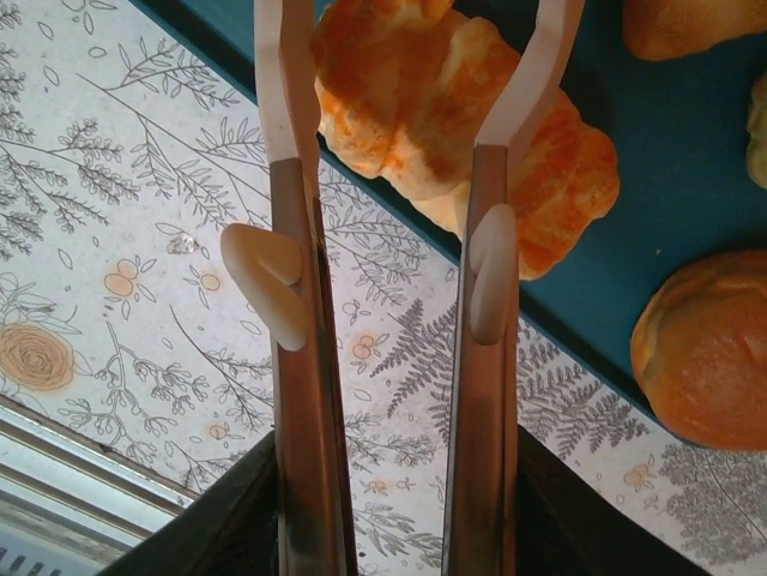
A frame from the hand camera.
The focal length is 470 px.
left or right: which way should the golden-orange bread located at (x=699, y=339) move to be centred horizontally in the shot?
Left
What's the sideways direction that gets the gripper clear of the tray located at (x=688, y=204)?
Left
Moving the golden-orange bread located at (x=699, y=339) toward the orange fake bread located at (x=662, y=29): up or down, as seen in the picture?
Up
